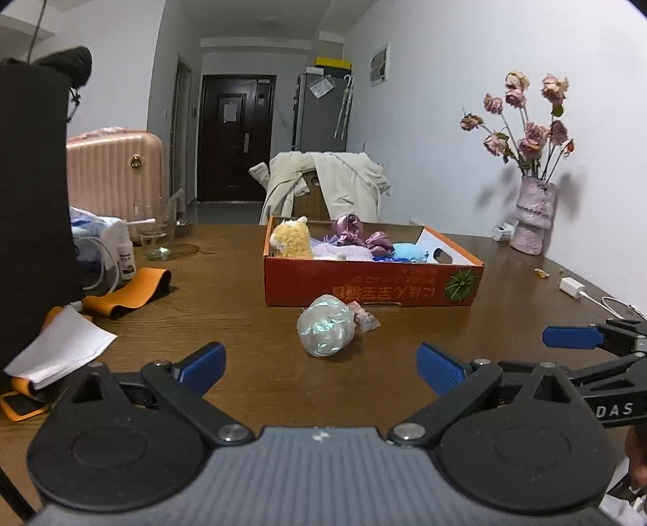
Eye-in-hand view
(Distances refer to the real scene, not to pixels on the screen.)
Say how far the point at (x=370, y=62) is from the point at (x=229, y=210).
Approx. 8.9 feet.
Say how far the point at (x=519, y=144) is from the point at (x=233, y=201).
Approx. 14.6 feet.
Say how far the point at (x=454, y=115) is from the point at (x=370, y=99).
Approx. 4.3 feet.
Which is closer: the point at (x=343, y=34), the point at (x=454, y=115)?
The point at (x=454, y=115).
please estimate depth for the point at (x=370, y=99)
Approx. 7.6 feet.
